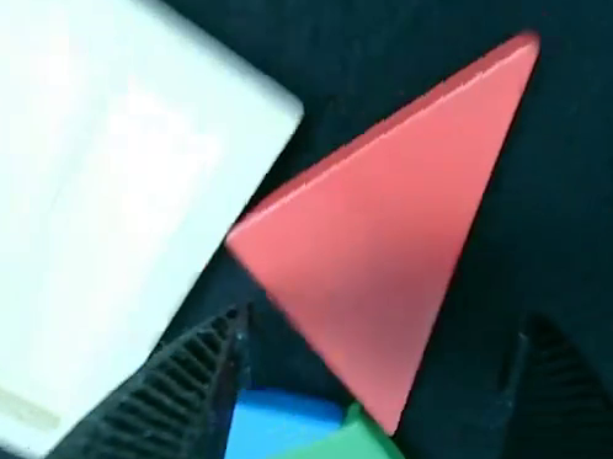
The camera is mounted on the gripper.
the red triangle at column 390, row 239 z-depth:
11.8 cm
the spot at pixel column 353, row 170 z-depth:
11.1 cm
the spot at pixel column 550, row 246 z-depth:
12.5 cm
the spot at pixel column 315, row 156 z-depth:
11.7 cm
